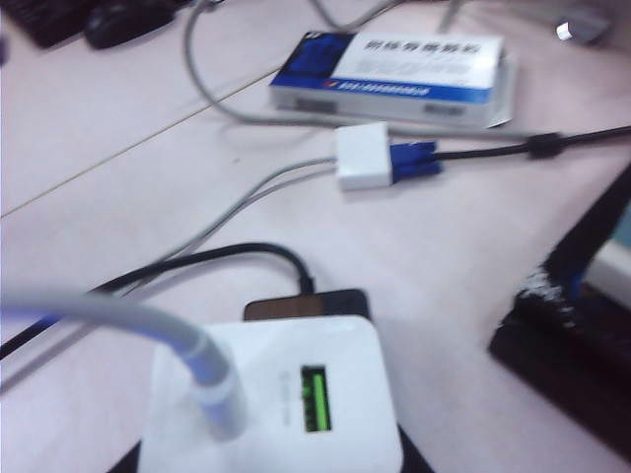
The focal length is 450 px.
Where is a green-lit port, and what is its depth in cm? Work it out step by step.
Position in the image: (314, 397)
Endpoints: (313, 366), (318, 432)
Size in pixels = sqrt((318 - 313)^2 + (432 - 366)^2) = 66 px
Physical size: about 1.1 cm
Distance from the camera = focal length * physical size / size in pixels = 450 * 1.1 / 66 = 7.5 cm
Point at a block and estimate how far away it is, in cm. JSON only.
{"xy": [281, 395], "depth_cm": 8.1}
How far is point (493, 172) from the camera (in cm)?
32.5
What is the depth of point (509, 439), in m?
0.217
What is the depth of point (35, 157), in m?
0.426
